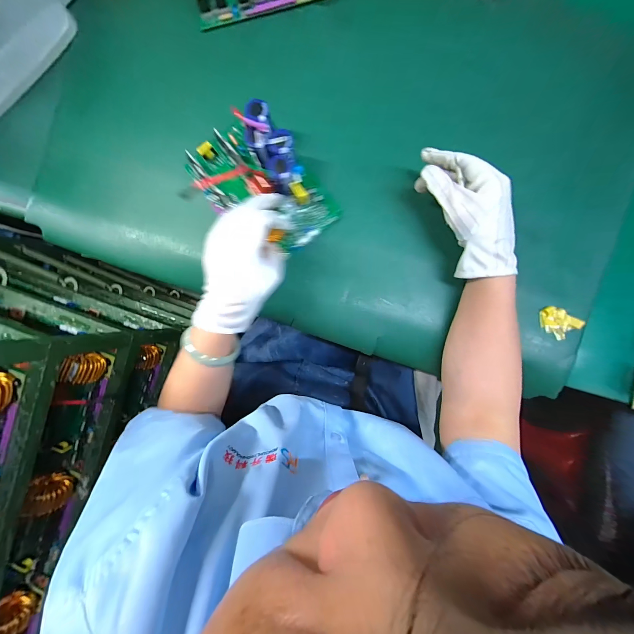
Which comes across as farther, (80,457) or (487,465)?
(80,457)

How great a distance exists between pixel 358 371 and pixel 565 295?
0.32 meters

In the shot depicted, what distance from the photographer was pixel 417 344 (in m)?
0.40

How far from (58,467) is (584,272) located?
32.20 inches

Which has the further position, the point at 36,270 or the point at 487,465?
the point at 36,270

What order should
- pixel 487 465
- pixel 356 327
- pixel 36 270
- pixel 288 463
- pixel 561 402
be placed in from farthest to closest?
pixel 561 402 > pixel 36 270 > pixel 356 327 > pixel 487 465 > pixel 288 463

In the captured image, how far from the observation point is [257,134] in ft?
1.13

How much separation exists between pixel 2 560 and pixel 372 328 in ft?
1.74

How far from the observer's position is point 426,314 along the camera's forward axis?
388 mm

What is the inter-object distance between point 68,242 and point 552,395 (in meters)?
0.74

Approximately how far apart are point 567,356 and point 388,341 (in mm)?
244

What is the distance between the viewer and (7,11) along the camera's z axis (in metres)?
0.37

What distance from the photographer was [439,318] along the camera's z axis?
1.255 feet

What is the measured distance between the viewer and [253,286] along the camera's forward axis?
1.075 ft

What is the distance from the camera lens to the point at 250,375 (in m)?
0.47

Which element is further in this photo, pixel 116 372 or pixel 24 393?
pixel 116 372

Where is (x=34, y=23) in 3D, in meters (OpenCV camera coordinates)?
(-0.397, -0.412, 0.396)

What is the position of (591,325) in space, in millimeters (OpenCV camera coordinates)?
(363, 11, 372)

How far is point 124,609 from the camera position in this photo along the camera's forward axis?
15.3 cm

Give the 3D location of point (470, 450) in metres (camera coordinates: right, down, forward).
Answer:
(0.175, 0.152, 0.321)

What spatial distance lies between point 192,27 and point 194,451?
0.58 m

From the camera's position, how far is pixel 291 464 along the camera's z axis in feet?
0.91

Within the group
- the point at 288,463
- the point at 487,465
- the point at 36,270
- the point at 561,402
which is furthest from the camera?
the point at 561,402
